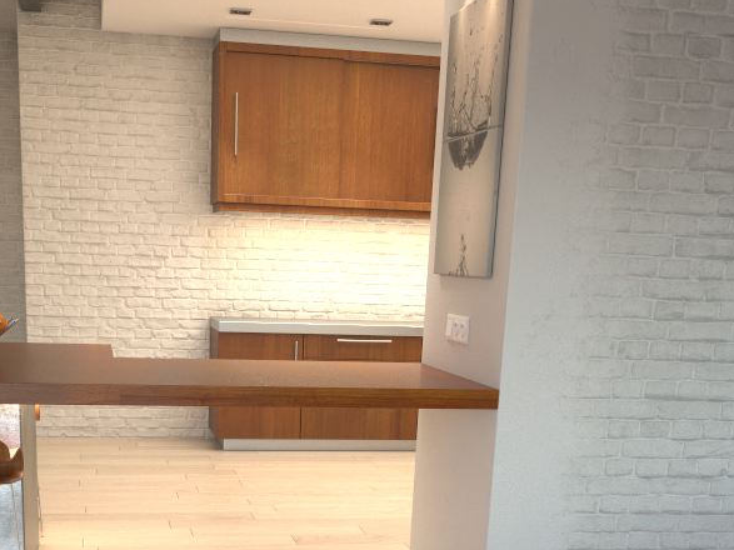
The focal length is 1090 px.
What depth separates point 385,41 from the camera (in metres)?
8.08

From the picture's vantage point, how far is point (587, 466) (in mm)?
4137

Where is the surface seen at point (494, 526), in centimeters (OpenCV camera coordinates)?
(49, 93, 406)

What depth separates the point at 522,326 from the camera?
13.3 feet

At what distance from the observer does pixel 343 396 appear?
3.90 m

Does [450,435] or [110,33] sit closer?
[450,435]

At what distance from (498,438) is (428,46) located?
15.1ft

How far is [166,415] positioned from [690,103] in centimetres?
505

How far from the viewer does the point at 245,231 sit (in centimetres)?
830

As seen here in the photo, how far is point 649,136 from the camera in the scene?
415cm

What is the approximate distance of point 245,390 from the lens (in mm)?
3820

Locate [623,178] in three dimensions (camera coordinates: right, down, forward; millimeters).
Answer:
(901, -321, 4129)

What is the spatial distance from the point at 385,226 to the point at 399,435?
1.60 metres

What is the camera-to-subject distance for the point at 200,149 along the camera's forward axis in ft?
26.9

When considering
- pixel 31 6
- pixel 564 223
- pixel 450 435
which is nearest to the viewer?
pixel 564 223

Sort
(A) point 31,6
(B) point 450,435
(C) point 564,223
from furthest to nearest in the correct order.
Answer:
(A) point 31,6
(B) point 450,435
(C) point 564,223

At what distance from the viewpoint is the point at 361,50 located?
26.4ft

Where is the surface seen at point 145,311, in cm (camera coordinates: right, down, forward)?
(-162, 26, 812)

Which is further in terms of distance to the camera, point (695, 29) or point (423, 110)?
point (423, 110)

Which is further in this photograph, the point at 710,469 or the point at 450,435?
the point at 450,435

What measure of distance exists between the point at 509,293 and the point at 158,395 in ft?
4.27

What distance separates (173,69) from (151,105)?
29cm

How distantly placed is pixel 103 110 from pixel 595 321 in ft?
16.1
